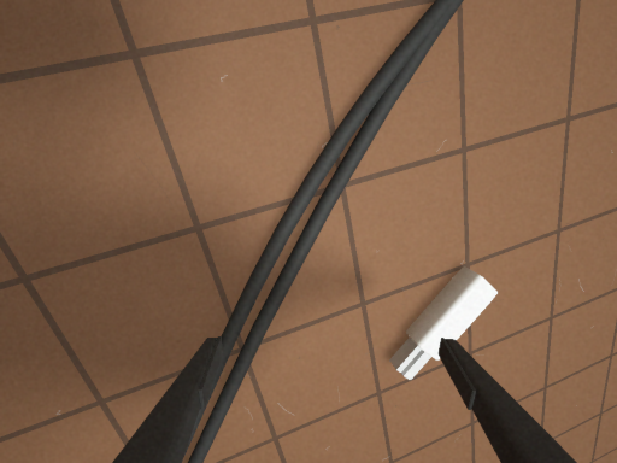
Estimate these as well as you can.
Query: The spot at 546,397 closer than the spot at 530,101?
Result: Nope
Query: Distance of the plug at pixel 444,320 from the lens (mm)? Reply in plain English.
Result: 146mm.
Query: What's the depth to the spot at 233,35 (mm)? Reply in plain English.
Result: Close to 100mm.
